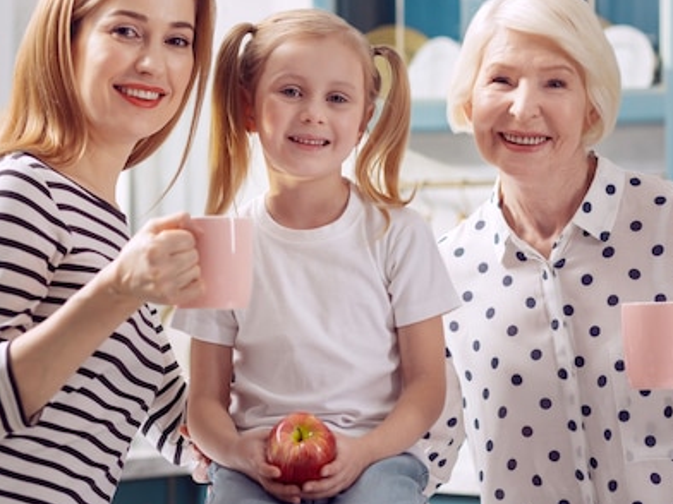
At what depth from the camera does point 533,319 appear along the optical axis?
83.2 inches

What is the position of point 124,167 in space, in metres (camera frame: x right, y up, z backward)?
(-0.22, 0.09, -1.73)

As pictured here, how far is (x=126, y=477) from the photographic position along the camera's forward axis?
3.32 m

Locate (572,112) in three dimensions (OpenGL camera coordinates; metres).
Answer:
(0.29, 0.17, -2.01)

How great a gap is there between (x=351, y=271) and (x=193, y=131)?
0.23 meters

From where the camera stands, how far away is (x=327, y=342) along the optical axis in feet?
5.69

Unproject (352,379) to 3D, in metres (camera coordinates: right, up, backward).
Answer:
(0.02, -0.13, -1.74)

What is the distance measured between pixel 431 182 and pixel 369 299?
2261 mm

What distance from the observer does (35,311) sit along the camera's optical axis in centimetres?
152

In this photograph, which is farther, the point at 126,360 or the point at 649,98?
the point at 649,98

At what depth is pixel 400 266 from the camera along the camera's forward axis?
5.83 feet

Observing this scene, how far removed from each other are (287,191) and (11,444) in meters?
0.45

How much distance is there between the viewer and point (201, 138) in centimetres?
435

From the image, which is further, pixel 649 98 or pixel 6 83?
pixel 6 83

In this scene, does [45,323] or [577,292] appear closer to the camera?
[45,323]

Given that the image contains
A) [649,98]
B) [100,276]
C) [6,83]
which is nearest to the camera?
[100,276]

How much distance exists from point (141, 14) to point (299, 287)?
333 mm

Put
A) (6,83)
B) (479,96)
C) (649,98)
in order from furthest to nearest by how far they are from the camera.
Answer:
(6,83) → (649,98) → (479,96)

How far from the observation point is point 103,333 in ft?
4.67

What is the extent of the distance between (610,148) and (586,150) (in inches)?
67.9

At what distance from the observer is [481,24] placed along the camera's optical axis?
205 cm

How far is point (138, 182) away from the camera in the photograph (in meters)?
4.40

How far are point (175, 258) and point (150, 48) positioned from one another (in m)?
0.34
